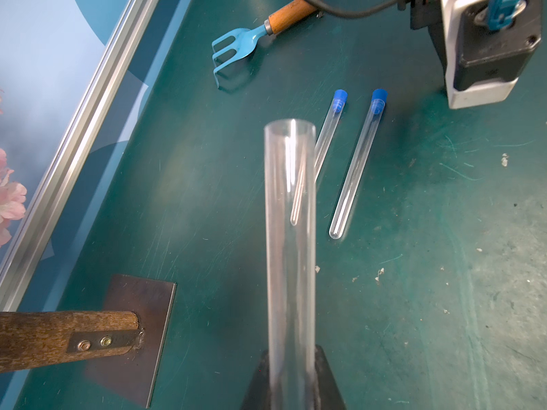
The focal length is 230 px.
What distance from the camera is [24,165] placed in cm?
37.8

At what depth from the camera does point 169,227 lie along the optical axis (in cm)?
34.5

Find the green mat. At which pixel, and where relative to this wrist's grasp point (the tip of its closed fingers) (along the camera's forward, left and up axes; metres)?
(463, 284), offset (0.081, -0.148, -0.002)

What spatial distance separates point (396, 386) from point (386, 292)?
2.68 inches

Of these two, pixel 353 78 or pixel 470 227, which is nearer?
pixel 470 227

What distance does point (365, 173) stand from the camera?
23.9 cm

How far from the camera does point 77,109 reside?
390mm

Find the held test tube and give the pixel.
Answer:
(289,231)

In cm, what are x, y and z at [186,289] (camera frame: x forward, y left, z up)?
(29.7, 11.1, -10.2)

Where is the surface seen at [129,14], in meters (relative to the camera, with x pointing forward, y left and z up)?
(0.421, 0.234, 0.292)

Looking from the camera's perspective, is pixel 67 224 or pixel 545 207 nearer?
pixel 545 207

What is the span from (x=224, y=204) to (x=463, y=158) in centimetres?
26.7

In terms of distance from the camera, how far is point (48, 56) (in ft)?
1.27

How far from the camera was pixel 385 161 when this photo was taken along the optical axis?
0.766 ft

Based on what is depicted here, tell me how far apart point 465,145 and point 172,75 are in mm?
491

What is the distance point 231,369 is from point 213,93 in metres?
0.37

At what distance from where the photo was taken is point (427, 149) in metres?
0.22

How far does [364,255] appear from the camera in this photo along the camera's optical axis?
0.699 feet

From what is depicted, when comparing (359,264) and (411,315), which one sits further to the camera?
(359,264)
